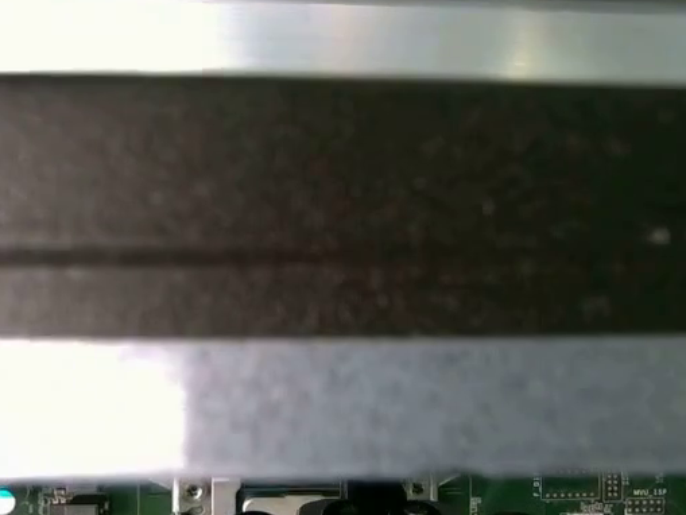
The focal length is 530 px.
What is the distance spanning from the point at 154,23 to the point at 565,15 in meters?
0.159

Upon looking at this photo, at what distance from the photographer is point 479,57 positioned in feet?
0.676

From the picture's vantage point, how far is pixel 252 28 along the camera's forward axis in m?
0.199

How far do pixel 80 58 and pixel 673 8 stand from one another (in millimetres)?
231

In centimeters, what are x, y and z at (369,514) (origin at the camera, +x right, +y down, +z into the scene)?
(0.7, 6.6, 13.7)

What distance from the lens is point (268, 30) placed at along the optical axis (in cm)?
20.0

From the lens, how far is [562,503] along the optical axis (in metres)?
0.178

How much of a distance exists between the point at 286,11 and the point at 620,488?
0.676 feet

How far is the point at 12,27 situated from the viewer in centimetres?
19.5

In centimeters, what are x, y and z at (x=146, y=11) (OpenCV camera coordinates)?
(-7.4, -9.3, 19.7)

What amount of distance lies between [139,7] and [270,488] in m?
0.177

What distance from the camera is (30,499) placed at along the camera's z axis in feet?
0.545

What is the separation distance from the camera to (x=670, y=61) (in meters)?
0.210

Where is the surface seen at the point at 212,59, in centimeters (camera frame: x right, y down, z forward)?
(-5.0, -7.5, 20.0)

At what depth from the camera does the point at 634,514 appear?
18.0cm

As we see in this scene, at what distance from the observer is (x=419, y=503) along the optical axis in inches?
5.78

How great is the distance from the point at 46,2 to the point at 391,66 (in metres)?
0.133
